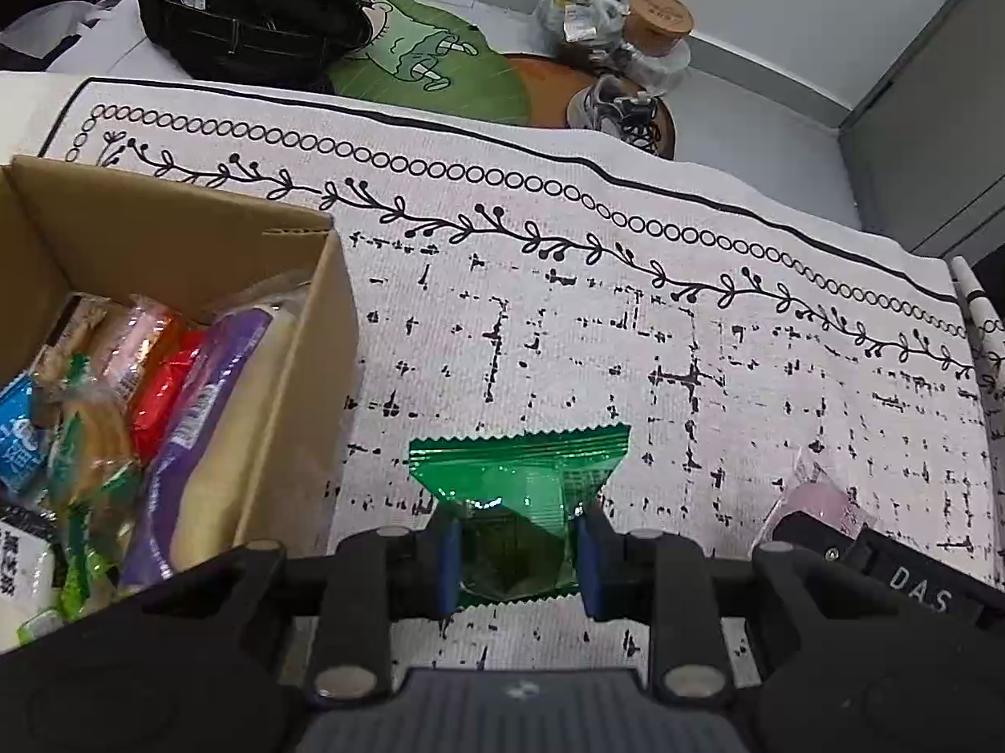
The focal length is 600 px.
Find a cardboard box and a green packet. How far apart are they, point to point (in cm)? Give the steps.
Cardboard box: pixel (46, 229), depth ≈ 19.1 cm
Green packet: pixel (515, 494), depth ≈ 13.2 cm
Gap in the image plane ≈ 21.9 cm
Depth gap = 19.1 - 13.2 = 5.9 cm
Straight-line distance = sqrt(gap in the image plane^2 + depth gap^2) = sqrt(21.9^2 + 5.9^2) = 22.7 cm
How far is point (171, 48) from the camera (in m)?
0.689
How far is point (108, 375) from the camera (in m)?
0.202
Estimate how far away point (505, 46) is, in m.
1.055
